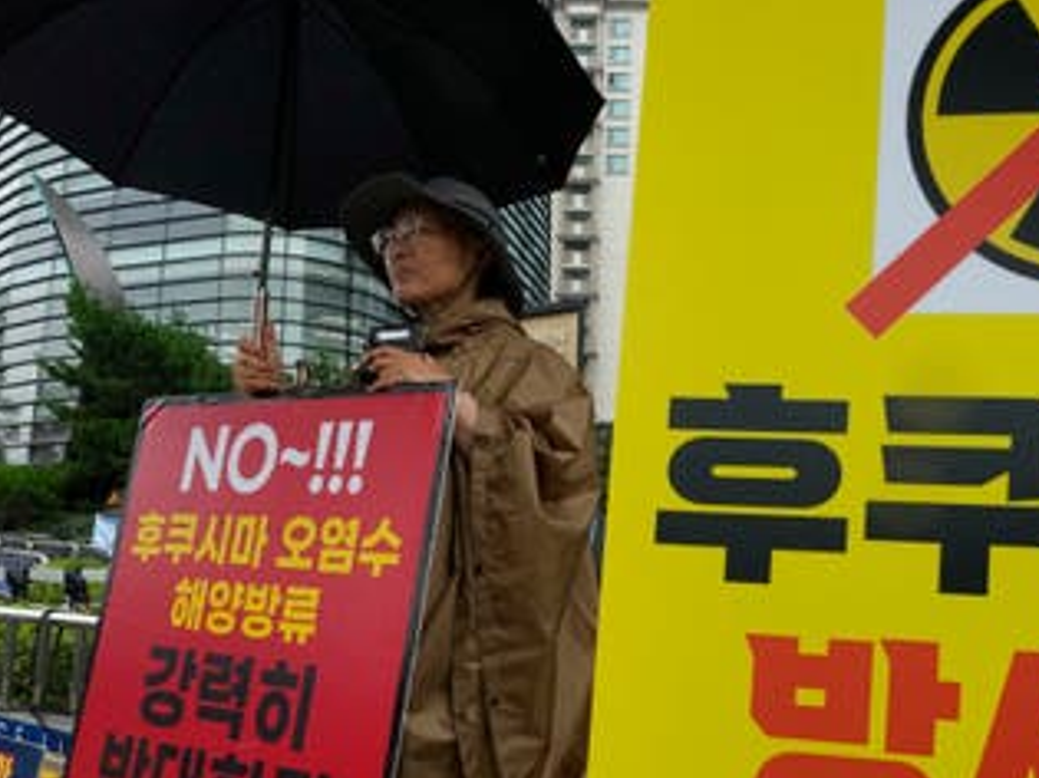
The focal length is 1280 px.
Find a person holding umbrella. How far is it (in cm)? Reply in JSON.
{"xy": [479, 628], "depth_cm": 186.5}
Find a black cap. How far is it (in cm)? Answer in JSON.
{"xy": [433, 196], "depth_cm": 201.8}
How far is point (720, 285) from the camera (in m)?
1.06
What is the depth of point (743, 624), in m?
1.04
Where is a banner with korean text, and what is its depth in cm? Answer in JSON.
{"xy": [245, 720], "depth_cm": 171.0}
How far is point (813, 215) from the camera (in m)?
1.06
